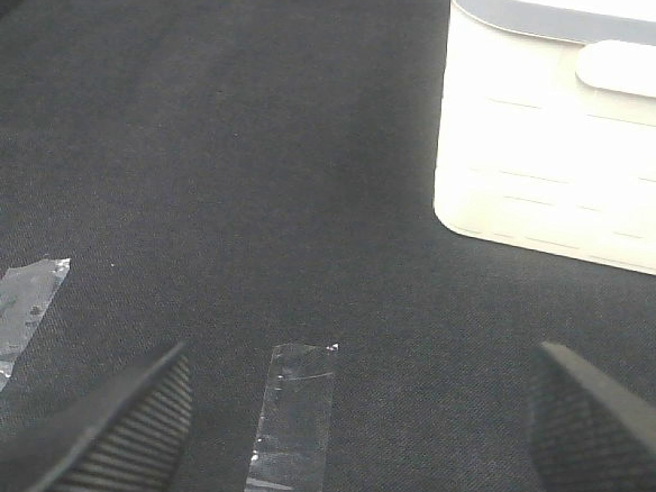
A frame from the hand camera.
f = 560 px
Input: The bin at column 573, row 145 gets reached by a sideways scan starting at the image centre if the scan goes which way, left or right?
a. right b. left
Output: a.
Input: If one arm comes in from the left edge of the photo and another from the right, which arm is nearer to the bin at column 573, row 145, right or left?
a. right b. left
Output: a.
